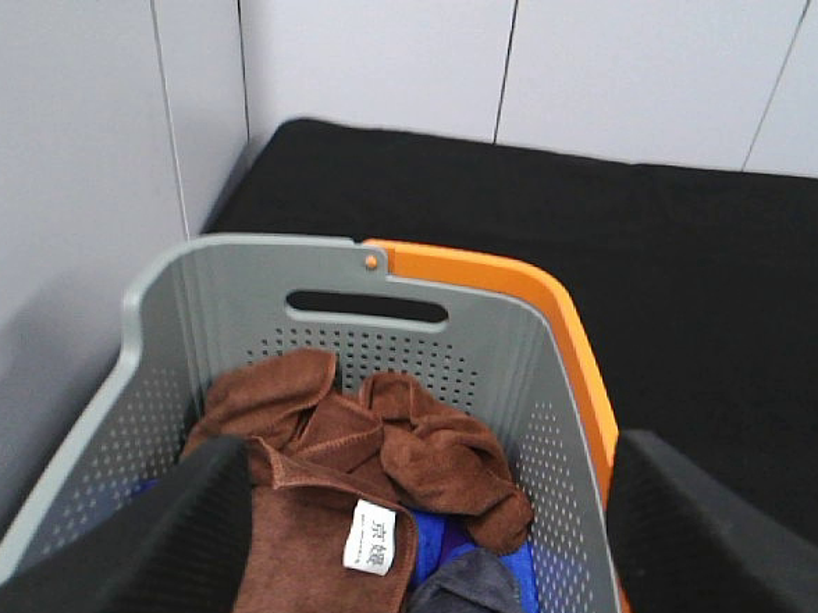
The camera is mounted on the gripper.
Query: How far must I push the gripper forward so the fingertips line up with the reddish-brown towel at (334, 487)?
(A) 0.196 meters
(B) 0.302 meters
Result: A
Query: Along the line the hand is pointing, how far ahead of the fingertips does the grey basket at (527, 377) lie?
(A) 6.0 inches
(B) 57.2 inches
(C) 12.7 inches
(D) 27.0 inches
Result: C
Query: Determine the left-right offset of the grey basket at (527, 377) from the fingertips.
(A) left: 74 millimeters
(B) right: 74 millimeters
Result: B
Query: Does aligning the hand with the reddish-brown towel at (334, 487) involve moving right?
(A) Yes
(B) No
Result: B
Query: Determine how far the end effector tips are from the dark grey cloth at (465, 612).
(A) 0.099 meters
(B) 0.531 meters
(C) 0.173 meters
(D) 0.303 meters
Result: D
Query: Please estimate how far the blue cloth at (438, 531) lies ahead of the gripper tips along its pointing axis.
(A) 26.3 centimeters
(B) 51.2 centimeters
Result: A
